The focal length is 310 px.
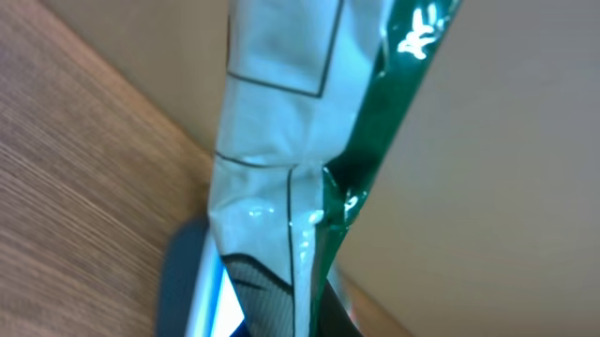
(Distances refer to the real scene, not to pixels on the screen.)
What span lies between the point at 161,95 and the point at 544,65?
0.265 m

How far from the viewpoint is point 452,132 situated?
0.208 meters

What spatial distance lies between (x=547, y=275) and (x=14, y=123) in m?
0.449

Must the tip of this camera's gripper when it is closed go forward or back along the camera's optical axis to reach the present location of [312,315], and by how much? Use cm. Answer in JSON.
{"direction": "back", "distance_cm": 3.2}

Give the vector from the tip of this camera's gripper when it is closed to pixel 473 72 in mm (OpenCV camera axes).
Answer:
(104, -91, 81)

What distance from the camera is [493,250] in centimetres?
28.4

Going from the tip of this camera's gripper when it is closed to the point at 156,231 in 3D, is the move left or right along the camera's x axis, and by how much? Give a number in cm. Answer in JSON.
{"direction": "left", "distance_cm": 10.7}

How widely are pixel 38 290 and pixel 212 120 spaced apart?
6.36 inches

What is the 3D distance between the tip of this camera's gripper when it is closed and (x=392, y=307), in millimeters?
403

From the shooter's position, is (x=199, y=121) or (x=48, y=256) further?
(x=199, y=121)

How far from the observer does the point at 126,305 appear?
201 mm

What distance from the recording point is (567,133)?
18.7 cm

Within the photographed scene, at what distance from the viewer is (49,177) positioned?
0.626 ft

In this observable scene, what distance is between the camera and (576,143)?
0.190 m

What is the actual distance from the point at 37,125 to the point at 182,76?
0.099m

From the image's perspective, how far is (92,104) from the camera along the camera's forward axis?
22.5 centimetres

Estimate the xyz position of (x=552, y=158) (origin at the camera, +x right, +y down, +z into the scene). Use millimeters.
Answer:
(171, -6, 202)

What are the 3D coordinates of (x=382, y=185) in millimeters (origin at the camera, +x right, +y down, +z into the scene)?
(74, 16, 264)

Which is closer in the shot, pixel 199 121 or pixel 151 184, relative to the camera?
pixel 151 184

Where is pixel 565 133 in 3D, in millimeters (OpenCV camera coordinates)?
(167, -21, 187)

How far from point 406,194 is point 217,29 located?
19.7 centimetres

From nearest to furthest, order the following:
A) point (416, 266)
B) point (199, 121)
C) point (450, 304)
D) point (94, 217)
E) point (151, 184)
point (94, 217) < point (151, 184) < point (199, 121) < point (416, 266) < point (450, 304)

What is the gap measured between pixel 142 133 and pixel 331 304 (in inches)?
9.17

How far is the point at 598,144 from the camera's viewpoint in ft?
0.613

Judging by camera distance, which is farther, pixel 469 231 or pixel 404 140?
pixel 469 231

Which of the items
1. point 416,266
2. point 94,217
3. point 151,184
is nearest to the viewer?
point 94,217

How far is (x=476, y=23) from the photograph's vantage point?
15.8cm
